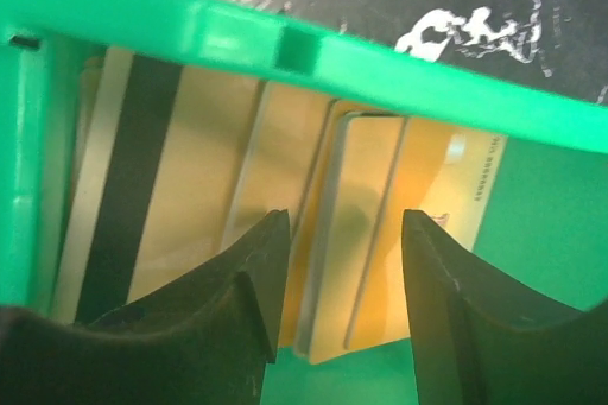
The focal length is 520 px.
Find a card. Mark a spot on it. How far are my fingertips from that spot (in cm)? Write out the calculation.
Where the fingertips would meet: pixel (324, 214), depth ≈ 14.9 cm
Card: pixel (369, 133), depth ≈ 15.9 cm
Forward = object depth - fingertip depth = 15.9 - 14.9 = 1.0 cm
Right of the fingertips ≈ 1.4 cm
Down from the fingertips ≈ -2.4 cm
Straight-line distance = √(forward² + right² + down²) = √(1.0² + 1.4² + (-2.4)²) = 3.0 cm
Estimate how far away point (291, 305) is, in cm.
17.6
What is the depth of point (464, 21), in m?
0.186
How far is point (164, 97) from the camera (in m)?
0.141
